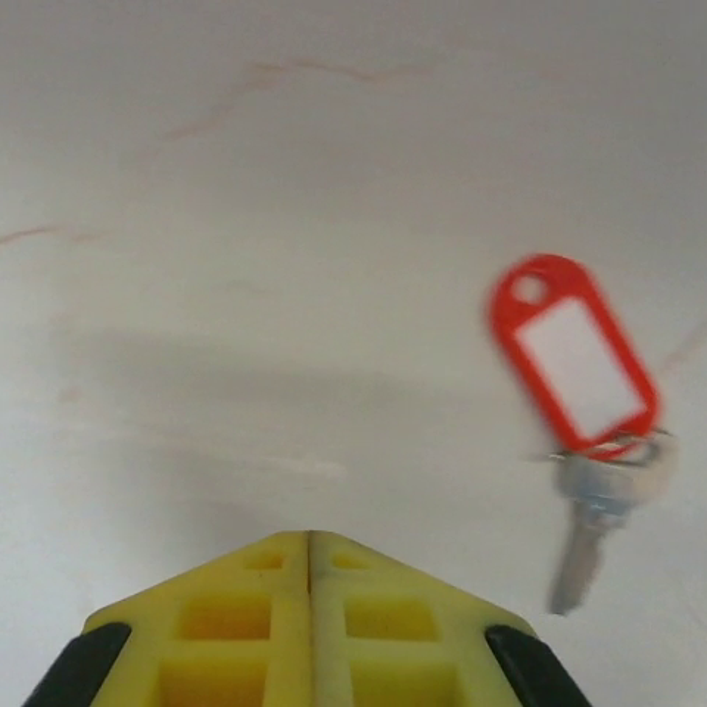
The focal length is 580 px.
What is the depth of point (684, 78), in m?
0.107
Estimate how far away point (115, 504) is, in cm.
13.3
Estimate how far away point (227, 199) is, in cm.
11.3
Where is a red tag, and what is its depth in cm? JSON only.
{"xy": [557, 330], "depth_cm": 12.1}
